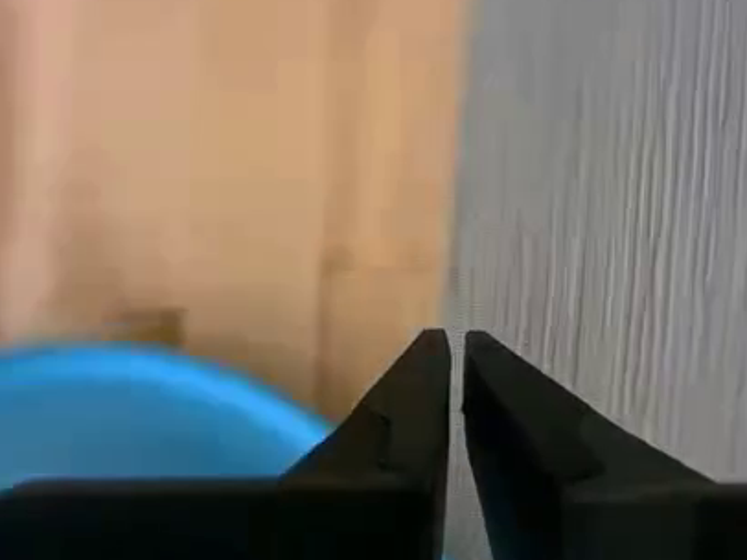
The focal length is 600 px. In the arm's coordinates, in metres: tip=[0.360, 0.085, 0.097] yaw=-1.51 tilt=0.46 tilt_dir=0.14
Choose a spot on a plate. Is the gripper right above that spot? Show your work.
Plate: at (46, 430)
Spot straight below the gripper: (441, 338)
Offset right in the picture: about -0.131 m
Offset up in the picture: about -0.031 m
Picture right, in the arm's axes = (cos(yaw), sin(yaw)) = (cos(-1.51), sin(-1.51)) = (0.061, -0.998)
Picture up, in the arm's axes = (-sin(yaw), cos(yaw)) = (0.998, 0.061)
Move = offset right * picture right + offset up * picture up = -0.131 * (0.061, -0.998) + (-0.031) * (0.998, 0.061) = (-0.039, 0.129) m
Goal = tip + move = (0.360, 0.085) + (-0.039, 0.129) = (0.321, 0.214) m
Length of the move = sqrt((-0.039)^2 + 0.129^2) = 0.135 m
Lined up (within 0.02 m)? 0.135 >= 0.02, so no
